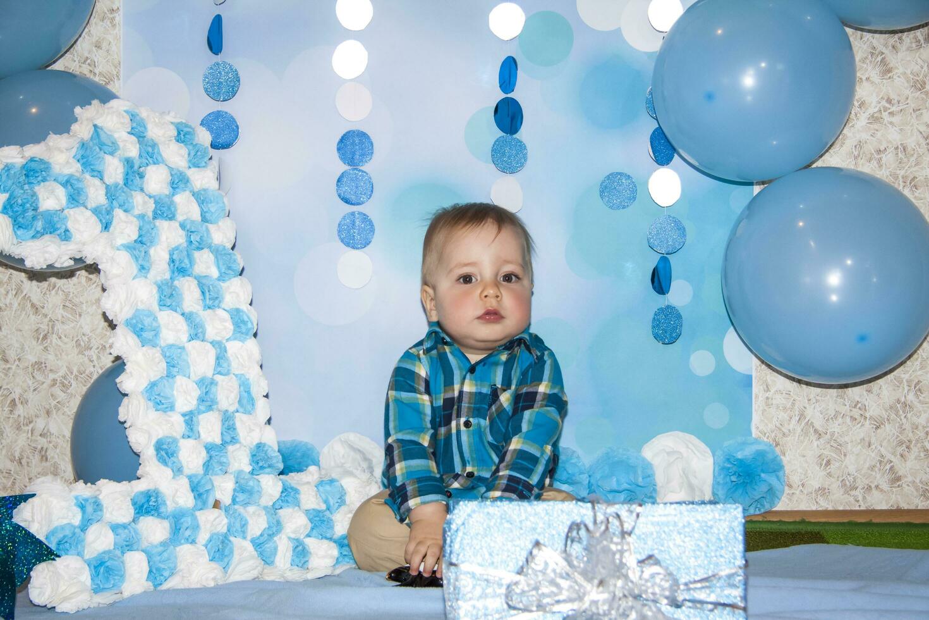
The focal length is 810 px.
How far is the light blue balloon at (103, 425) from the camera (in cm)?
194.4
